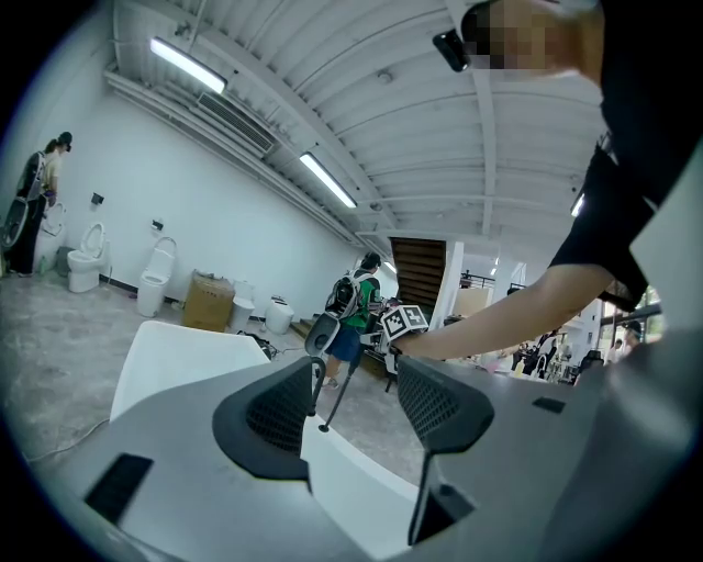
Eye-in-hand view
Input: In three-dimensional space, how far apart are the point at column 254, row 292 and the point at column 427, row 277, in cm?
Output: 388.4 centimeters
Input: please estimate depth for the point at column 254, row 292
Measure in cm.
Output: 290.8 centimeters
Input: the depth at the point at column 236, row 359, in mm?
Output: 747 millimeters
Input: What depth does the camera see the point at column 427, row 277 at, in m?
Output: 3.888 meters
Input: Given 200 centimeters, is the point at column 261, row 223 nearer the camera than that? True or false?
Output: False
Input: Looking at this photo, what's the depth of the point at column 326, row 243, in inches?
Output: 161.8 inches
